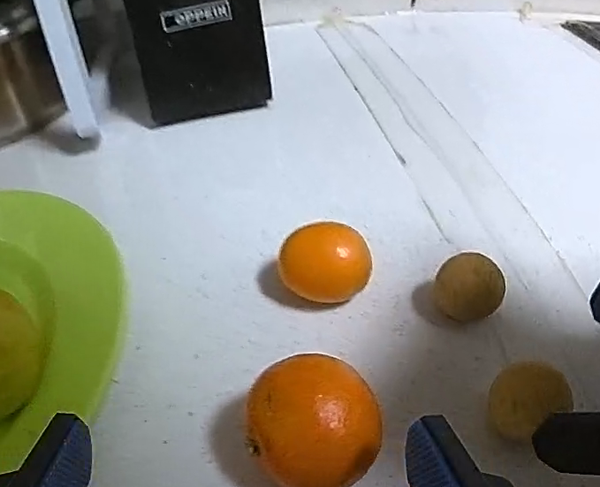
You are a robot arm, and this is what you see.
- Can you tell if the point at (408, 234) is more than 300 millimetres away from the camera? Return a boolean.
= False
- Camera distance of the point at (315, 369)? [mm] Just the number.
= 146
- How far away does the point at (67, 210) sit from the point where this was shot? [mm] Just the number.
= 243
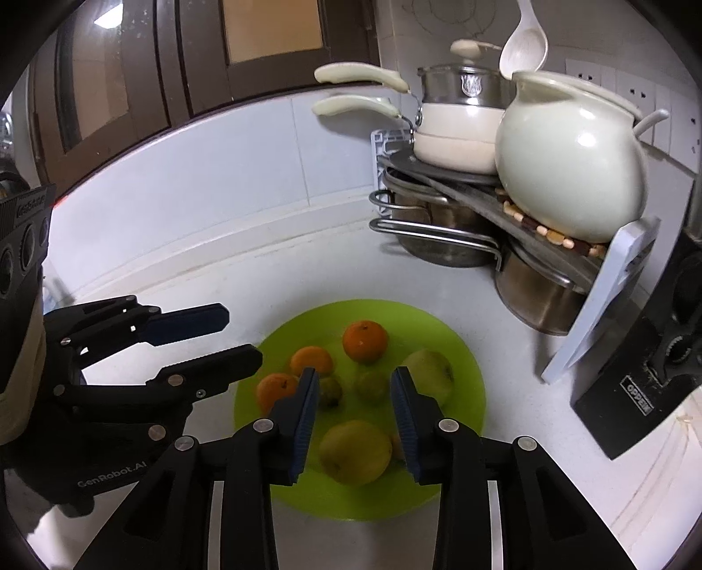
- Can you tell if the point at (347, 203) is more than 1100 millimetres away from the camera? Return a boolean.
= False
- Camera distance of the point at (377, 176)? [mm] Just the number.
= 421
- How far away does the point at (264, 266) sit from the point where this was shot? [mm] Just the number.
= 409
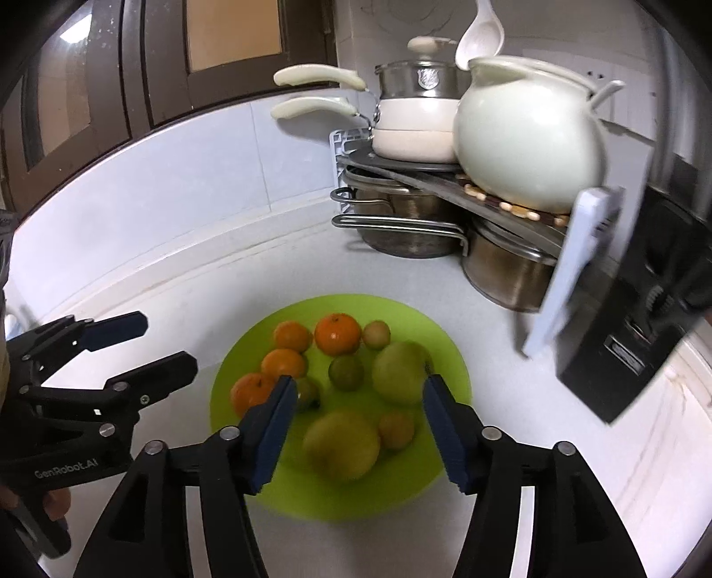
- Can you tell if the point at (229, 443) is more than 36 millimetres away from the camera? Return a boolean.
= True
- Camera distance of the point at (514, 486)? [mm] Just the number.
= 51
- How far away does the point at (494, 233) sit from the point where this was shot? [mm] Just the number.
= 253
